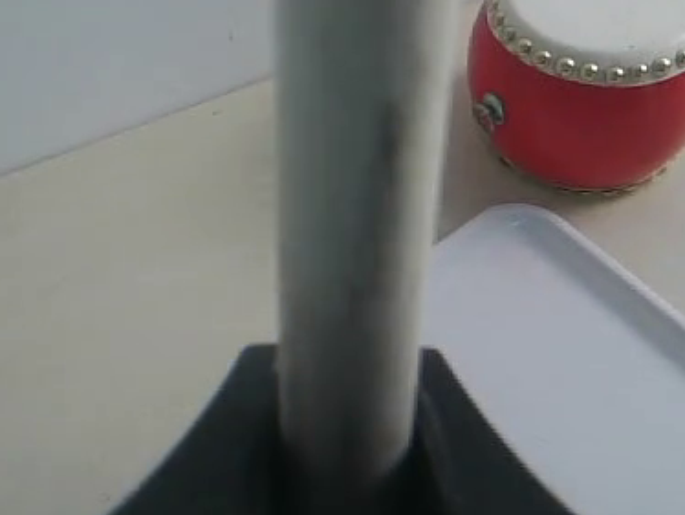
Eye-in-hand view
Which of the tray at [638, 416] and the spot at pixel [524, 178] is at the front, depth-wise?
the tray at [638, 416]
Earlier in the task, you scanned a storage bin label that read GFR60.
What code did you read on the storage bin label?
The storage bin label read GFR60.
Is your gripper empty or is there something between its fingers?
There is a pale cylindrical object between my gripper's fingers.
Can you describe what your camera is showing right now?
A blurry pale cylinder held close to the camera by dark gripper fingers fills the middle of the view, with a red drum and a white tray on a light-coloured surface behind it.
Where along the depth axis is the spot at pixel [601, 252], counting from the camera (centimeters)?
52.5cm
